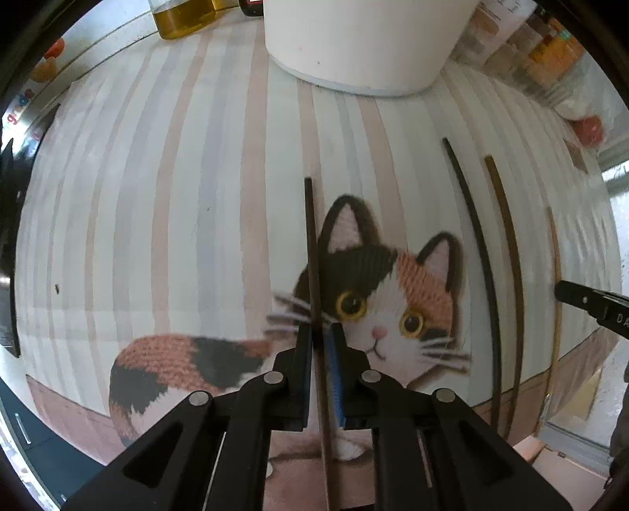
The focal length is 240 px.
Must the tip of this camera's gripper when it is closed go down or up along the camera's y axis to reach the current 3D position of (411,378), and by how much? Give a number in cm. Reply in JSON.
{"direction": "down", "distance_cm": 3.9}

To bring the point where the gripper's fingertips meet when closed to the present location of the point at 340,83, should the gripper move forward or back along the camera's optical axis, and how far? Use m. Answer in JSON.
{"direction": "forward", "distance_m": 0.021}

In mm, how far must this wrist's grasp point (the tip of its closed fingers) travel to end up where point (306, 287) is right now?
25

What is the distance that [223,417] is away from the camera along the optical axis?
0.061m

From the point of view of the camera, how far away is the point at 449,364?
14.1cm

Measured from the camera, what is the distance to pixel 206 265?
13.8 cm

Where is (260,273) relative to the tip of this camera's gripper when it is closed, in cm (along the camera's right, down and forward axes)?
(-3.3, -3.1, 0.9)

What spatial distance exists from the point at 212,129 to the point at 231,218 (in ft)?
0.254

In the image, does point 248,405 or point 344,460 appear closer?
point 248,405

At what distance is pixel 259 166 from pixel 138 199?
0.097 meters

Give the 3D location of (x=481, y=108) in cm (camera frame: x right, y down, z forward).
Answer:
(17.0, -16.3, 16.4)

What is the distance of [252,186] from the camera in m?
0.144

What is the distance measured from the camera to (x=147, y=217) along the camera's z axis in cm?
13.9

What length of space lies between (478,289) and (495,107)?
210 millimetres

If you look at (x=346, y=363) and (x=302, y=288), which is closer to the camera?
(x=346, y=363)

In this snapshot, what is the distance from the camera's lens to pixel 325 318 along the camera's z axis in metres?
0.139

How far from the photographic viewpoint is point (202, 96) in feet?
0.491

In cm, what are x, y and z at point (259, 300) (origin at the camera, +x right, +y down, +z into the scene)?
(-3.4, 2.0, 13.8)

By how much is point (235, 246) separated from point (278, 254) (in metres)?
0.027

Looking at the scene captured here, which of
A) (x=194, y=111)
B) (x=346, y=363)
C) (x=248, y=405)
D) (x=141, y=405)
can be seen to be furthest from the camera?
(x=194, y=111)

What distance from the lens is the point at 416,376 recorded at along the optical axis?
0.139 meters

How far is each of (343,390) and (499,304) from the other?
0.150m

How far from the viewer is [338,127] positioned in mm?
151

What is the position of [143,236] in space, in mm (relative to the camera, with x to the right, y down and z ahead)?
(-122, -22, 138)

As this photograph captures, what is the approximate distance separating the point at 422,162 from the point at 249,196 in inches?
4.90

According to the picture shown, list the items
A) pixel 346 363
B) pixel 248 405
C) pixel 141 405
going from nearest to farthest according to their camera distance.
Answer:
1. pixel 248 405
2. pixel 346 363
3. pixel 141 405
